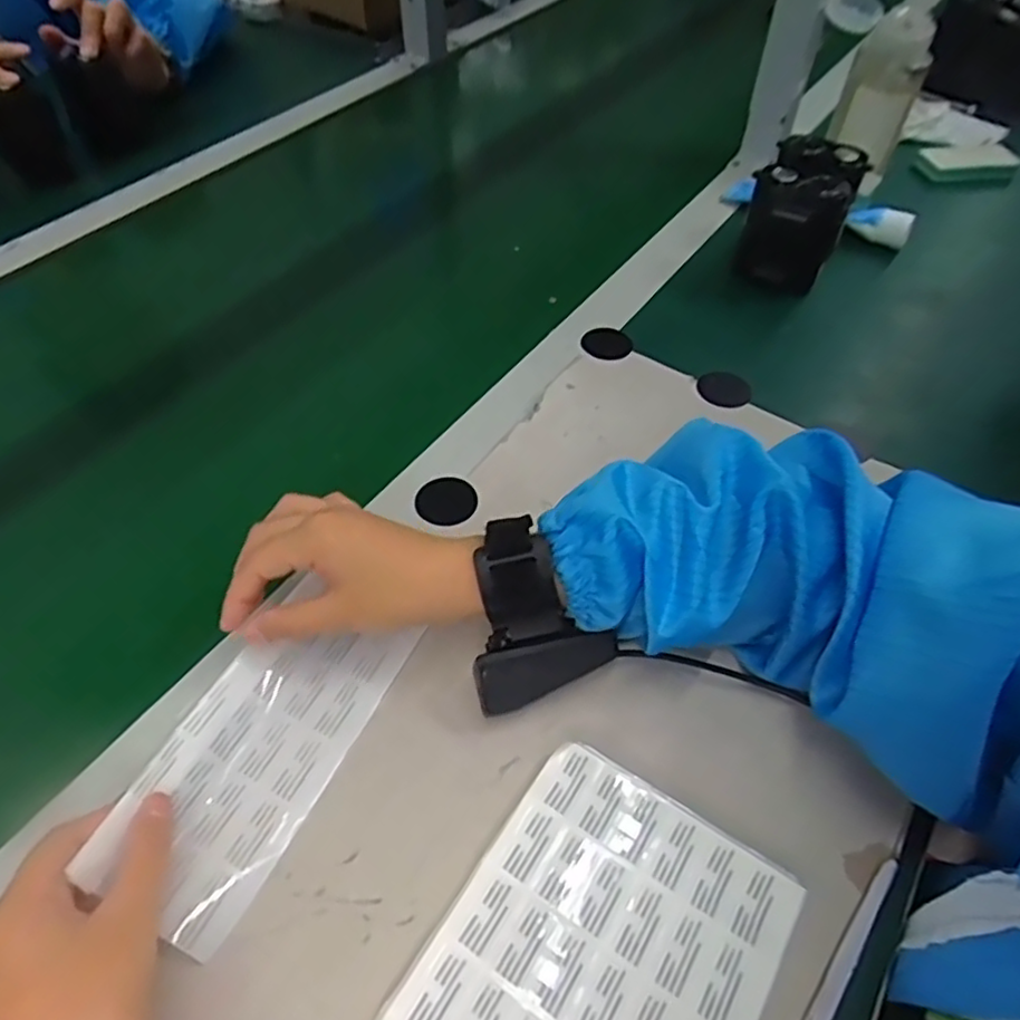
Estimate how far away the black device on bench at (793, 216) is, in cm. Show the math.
Edges: (827, 139), (762, 286)
True size ≈ 12.3 cm
Apparent size = √((827 − 762)² + (286 − 139)²) = 161 px
Focal length ≈ 720 px
Distance from the camera = focal length × true size / apparent size = 720 × 12.3 / 161 = 55.0 cm
